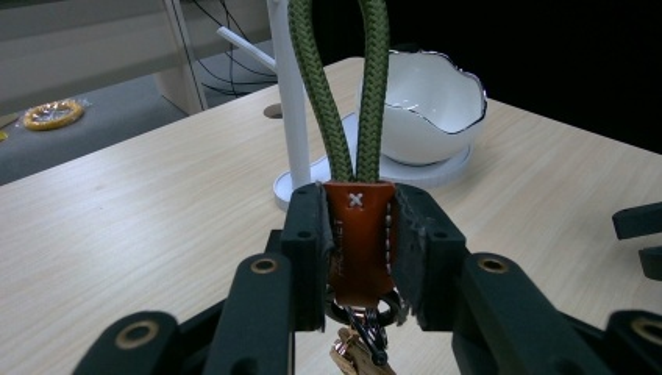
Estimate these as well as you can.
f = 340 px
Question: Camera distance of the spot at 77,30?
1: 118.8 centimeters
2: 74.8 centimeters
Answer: 1

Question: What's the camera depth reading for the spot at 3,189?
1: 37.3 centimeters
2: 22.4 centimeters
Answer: 1

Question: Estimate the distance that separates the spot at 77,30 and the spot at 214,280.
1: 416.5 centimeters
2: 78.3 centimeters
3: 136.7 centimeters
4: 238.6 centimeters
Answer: 3

